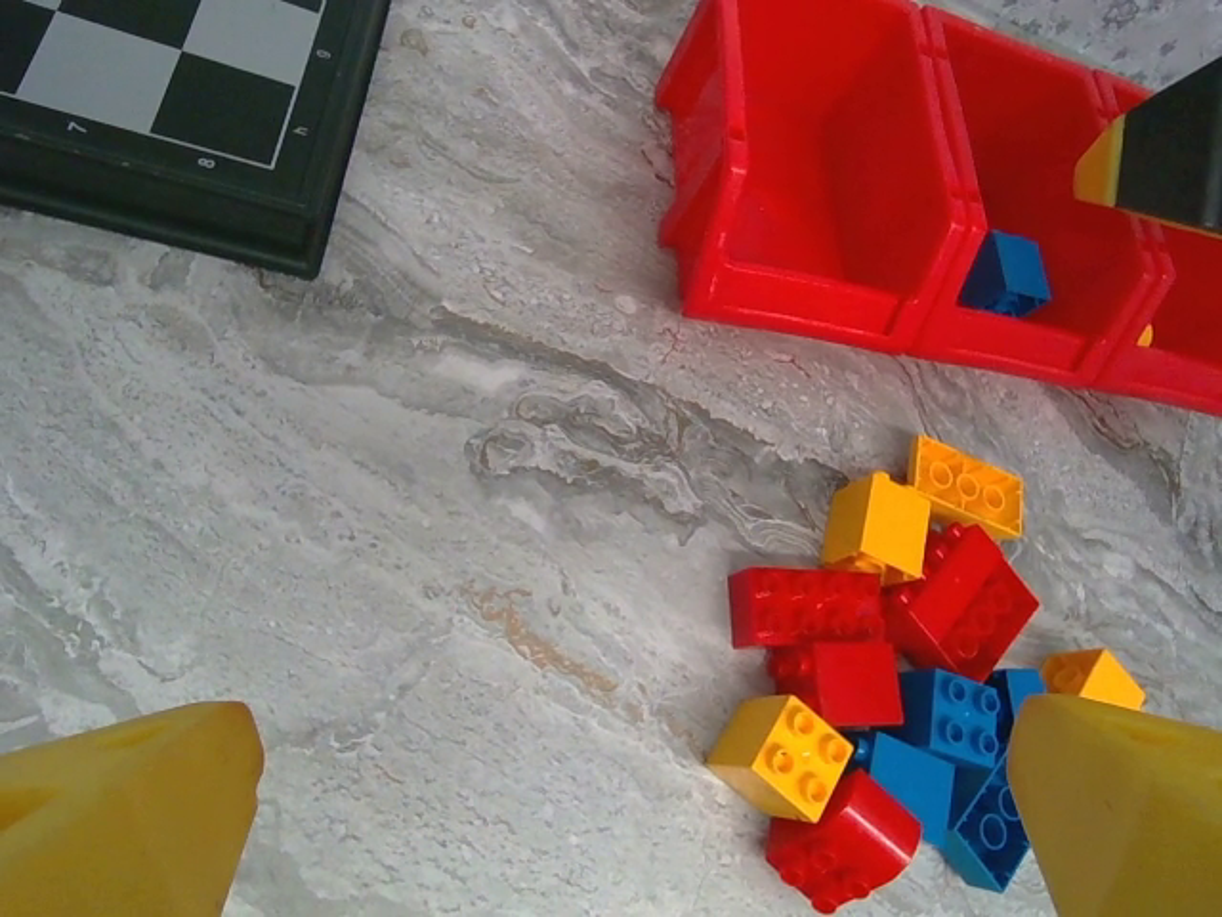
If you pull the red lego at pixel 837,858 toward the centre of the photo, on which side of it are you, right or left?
Left.

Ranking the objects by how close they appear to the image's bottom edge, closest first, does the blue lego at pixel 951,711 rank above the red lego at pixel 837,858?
No.

